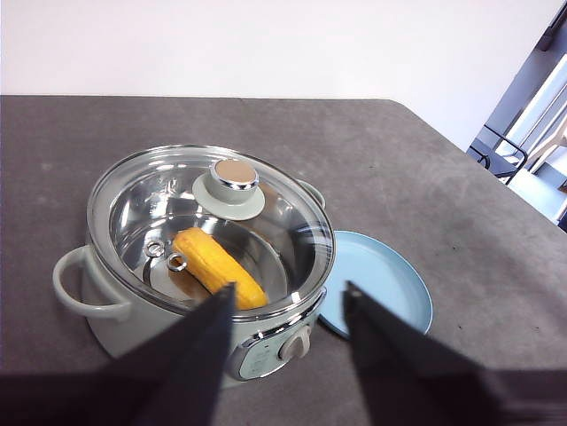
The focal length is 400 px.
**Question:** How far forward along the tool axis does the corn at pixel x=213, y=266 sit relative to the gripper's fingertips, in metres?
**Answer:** 0.264 metres

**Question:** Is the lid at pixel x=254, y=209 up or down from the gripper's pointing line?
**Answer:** down

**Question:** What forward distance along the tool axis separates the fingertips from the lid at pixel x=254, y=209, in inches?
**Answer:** 9.8 inches

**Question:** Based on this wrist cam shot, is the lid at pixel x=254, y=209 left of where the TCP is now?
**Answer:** yes

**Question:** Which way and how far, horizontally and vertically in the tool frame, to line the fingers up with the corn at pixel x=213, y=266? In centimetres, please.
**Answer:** left by 8.0 centimetres, down by 12.6 centimetres

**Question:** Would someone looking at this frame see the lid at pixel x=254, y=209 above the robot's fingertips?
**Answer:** yes

